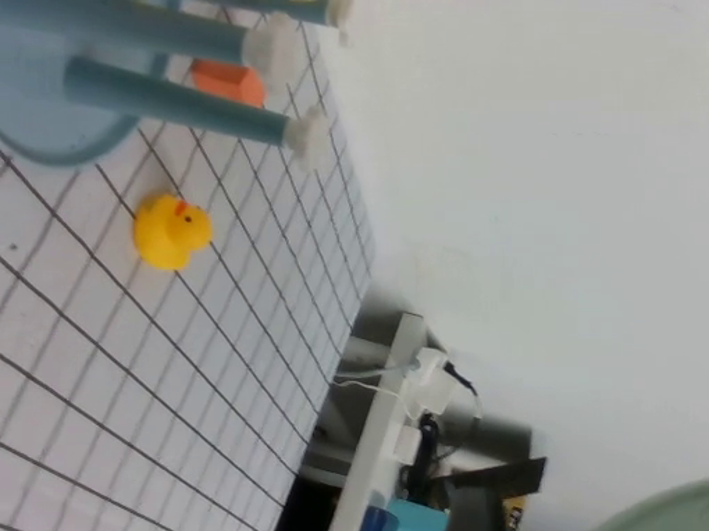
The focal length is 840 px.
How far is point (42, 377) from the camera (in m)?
0.460
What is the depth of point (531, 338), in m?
1.121
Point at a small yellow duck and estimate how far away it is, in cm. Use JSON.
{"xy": [171, 228], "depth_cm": 50.9}
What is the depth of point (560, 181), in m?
0.799
